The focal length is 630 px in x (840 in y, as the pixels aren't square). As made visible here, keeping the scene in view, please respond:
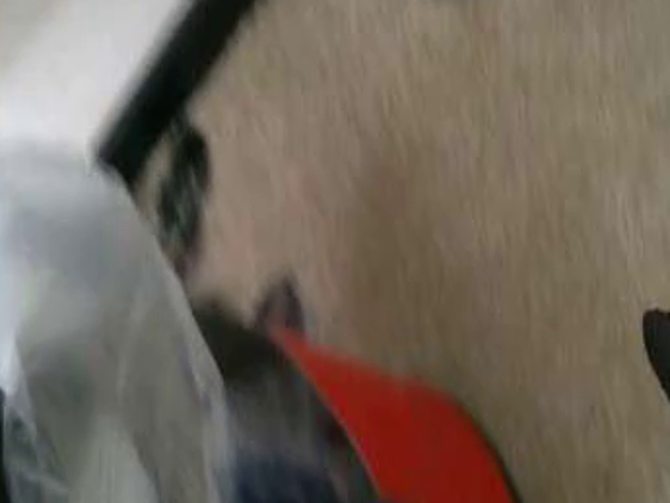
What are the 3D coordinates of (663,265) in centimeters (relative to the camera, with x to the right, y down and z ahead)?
(16.2, 0.6, 31.7)

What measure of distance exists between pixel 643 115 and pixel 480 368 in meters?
0.130

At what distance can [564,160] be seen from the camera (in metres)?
0.353

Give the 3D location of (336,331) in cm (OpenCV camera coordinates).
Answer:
(0.1, 4.0, 41.8)

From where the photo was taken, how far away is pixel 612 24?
1.148 ft

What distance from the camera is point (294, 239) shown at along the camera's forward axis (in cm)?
45.0

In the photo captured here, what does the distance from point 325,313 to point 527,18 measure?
18.3 cm

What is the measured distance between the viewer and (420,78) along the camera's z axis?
41.1 centimetres

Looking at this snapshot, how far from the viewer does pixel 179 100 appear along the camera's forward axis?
525 millimetres

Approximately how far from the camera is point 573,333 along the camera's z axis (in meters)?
0.335

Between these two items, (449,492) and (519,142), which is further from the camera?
(519,142)

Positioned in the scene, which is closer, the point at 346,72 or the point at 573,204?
the point at 573,204

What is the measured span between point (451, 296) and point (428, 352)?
0.029 m

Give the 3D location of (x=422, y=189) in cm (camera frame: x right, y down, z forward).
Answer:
(5.4, -2.8, 39.9)

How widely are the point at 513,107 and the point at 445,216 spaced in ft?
0.198

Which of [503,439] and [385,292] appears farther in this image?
[385,292]

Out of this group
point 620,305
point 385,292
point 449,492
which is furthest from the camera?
point 385,292

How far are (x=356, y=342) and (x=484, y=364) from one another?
0.285 ft

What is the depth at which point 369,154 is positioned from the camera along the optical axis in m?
0.425

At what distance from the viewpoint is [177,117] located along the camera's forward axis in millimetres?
534

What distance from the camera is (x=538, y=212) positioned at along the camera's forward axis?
1.167 ft

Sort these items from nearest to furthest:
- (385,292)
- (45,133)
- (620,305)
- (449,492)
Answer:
(449,492)
(620,305)
(385,292)
(45,133)

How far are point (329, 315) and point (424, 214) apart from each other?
0.082 m
